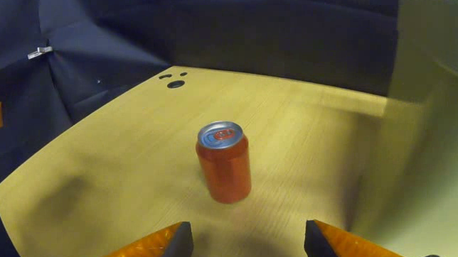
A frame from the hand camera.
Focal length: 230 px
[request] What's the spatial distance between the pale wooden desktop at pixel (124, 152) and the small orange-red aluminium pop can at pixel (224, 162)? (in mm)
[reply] about 280 millimeters
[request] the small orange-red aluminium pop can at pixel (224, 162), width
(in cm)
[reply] about 5.9 centimeters
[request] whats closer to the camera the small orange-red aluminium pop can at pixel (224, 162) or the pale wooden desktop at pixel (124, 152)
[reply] the small orange-red aluminium pop can
